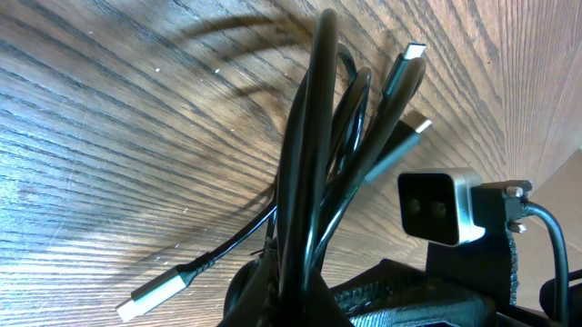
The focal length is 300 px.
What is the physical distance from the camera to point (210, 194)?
136 millimetres

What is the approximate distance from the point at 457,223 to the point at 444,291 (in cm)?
3.6

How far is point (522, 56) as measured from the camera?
23.2cm

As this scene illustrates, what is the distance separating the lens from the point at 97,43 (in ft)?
0.26

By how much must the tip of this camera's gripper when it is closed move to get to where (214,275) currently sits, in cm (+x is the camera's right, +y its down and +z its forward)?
(-4.6, 3.3, 8.1)

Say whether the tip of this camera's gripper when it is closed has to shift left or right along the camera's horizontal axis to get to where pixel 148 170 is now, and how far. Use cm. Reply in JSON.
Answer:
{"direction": "left", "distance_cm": 5.3}

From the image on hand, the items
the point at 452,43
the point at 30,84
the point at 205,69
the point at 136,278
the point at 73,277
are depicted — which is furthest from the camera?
the point at 452,43

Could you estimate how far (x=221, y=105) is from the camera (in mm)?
112

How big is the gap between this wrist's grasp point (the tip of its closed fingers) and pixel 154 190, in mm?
63

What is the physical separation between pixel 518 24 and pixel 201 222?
0.24 metres

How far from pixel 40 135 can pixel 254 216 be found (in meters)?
0.10

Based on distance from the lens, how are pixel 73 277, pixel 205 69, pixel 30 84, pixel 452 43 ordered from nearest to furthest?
pixel 30 84 → pixel 205 69 → pixel 73 277 → pixel 452 43

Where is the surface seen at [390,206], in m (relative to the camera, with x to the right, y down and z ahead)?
(0.089, 0.038, 0.266)

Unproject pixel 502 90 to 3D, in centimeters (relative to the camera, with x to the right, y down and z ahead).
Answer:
(18.1, -6.4, 25.1)

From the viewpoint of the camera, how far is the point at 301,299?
0.214ft

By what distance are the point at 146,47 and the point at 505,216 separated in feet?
0.58

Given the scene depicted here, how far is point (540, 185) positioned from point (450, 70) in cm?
76.2

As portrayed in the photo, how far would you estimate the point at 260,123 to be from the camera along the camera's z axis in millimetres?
127

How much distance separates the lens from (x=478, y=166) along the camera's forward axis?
34.5 cm

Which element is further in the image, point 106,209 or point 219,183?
point 219,183

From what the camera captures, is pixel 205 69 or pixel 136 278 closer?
pixel 205 69

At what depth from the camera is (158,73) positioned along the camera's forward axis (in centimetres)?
9.2

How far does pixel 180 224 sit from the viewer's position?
13.6 cm

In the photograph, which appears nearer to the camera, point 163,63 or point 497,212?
point 163,63

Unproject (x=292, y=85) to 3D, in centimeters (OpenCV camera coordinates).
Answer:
(0.0, -3.3, 12.5)

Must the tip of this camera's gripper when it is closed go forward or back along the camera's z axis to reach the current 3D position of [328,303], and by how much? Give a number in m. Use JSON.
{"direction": "back", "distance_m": 0.033}

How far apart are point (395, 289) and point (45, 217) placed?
151mm
